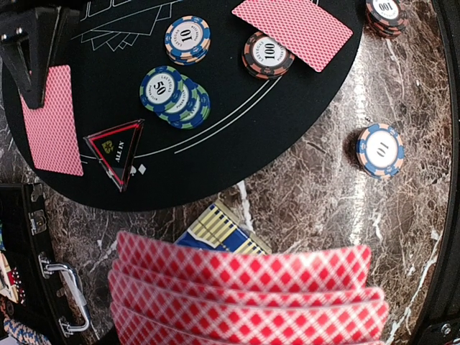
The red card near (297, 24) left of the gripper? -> No.
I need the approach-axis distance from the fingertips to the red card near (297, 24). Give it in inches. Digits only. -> 5.6
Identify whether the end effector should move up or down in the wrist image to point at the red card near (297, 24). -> up
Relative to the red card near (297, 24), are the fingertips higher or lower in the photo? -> Lower.
